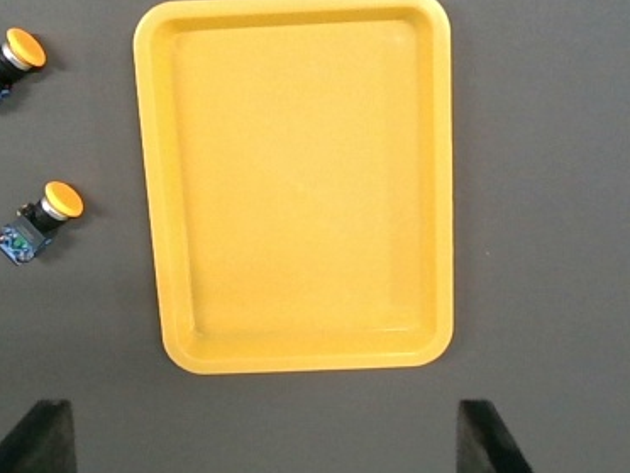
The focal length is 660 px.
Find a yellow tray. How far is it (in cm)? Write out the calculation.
Pixel: (300, 182)
Opposite edges: (146, 188), (452, 177)
Apparent size = sqrt((452 - 146)^2 + (188 - 177)^2) = 306 px
Physical size ≈ 26.7 cm
Distance = focal length * physical size / apparent size = 660 * 26.7 / 306 = 57.6 cm
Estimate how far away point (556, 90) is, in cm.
57.6
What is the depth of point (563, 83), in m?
0.574
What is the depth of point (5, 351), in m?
0.641
